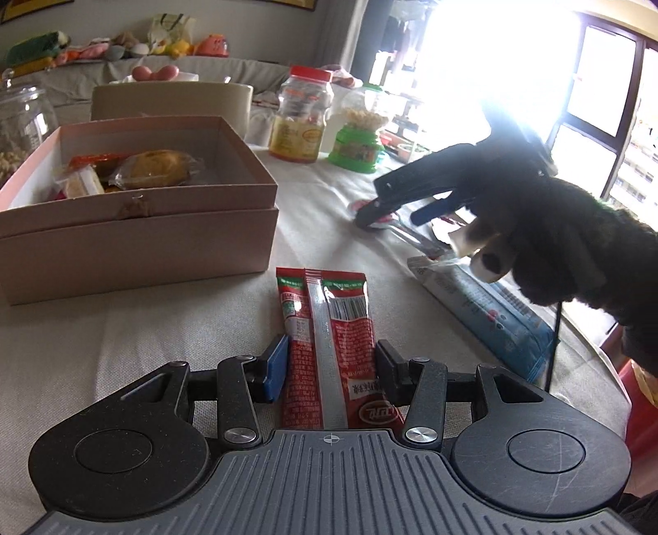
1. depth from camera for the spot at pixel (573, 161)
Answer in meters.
approx. 1.872 m
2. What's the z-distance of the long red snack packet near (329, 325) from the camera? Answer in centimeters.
approx. 14.5 cm
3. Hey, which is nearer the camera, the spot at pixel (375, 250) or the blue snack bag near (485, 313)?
the blue snack bag near (485, 313)
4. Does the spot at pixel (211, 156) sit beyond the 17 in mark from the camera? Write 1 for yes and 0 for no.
0
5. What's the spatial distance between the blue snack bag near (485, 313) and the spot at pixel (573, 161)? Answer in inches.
approx. 108.0 in
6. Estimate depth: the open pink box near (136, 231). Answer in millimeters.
approx. 149 mm
